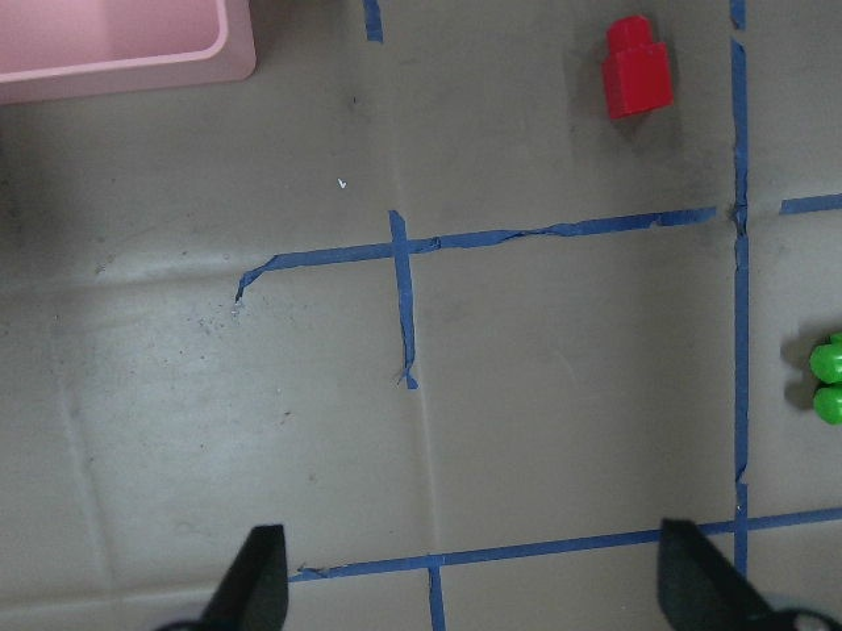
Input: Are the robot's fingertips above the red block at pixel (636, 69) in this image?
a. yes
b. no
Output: b
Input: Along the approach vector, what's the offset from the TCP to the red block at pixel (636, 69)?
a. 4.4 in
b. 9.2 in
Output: b
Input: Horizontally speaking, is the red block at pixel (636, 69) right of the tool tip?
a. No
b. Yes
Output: b
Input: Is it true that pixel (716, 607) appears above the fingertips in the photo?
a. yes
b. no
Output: b
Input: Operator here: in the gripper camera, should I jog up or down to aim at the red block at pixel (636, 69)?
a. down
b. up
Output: b
